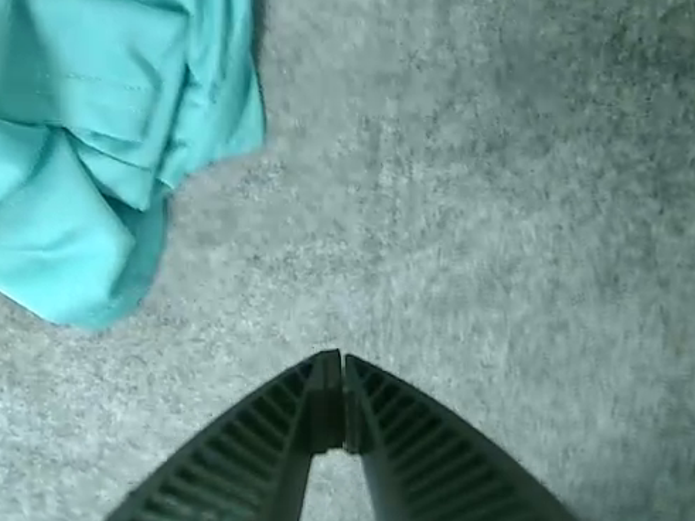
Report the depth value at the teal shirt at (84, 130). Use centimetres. 21.2 centimetres
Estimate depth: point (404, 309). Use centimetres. 23.9 centimetres
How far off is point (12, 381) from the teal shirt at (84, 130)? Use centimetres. 11.8 centimetres
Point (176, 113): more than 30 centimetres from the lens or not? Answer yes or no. No
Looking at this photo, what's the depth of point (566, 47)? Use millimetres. 214 millimetres
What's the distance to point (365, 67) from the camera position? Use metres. 0.224 metres
